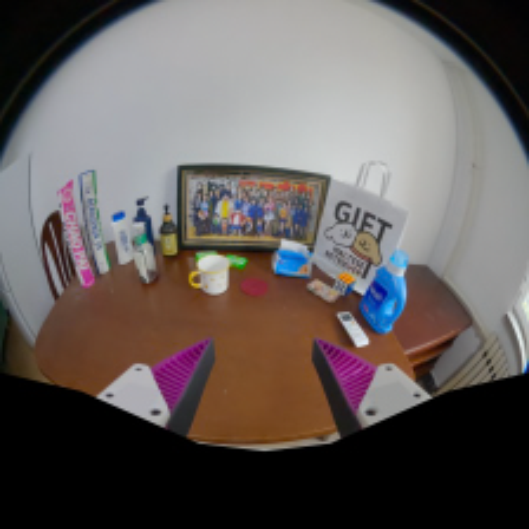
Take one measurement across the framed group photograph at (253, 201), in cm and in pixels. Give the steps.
Physical size ≈ 32.9 cm
Edges: (253, 166), (253, 249)
Size in the image = 249 - 166 = 83 px
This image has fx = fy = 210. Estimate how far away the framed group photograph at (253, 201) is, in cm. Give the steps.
Depth = focal length * physical size / size in the image = 210 * 32.9 / 83 = 83.2 cm
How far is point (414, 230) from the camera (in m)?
1.03
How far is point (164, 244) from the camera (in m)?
0.71
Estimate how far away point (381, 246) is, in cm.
57.7
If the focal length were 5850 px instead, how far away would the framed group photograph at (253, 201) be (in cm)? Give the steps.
Depth = focal length * physical size / size in the image = 5850 * 32.9 / 83 = 2318.9 cm
